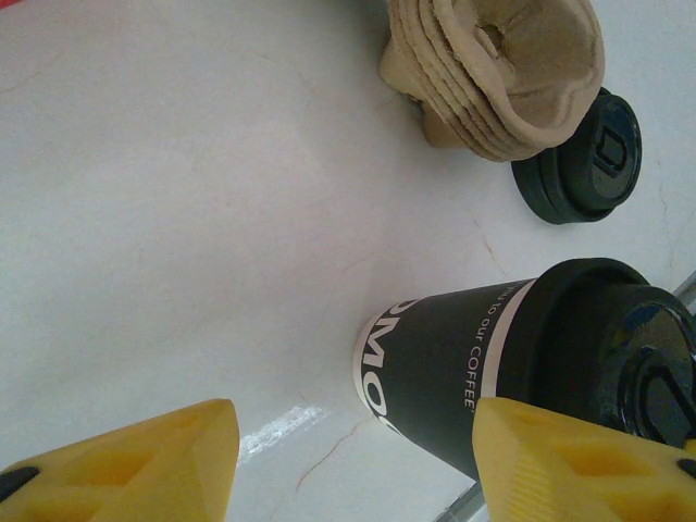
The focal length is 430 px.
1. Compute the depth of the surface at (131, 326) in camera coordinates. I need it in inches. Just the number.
6.4
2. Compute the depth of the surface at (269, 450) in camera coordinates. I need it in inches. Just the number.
7.3
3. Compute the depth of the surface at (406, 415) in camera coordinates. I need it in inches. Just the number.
6.3
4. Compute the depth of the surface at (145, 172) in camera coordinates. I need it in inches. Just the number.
6.7
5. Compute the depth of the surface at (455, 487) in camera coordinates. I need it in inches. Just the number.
9.3
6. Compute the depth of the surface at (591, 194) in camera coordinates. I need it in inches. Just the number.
10.4
